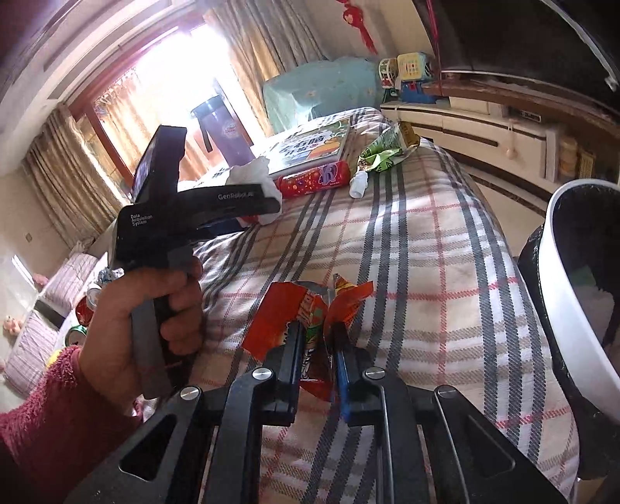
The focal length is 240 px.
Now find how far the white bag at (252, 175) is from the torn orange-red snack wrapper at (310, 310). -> ~18.6 cm
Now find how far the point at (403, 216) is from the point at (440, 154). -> ~14.7 cm
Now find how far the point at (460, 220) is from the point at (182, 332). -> ~22.0 cm
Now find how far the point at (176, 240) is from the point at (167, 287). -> ~3.3 cm
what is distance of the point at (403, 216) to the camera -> ~17.8 cm
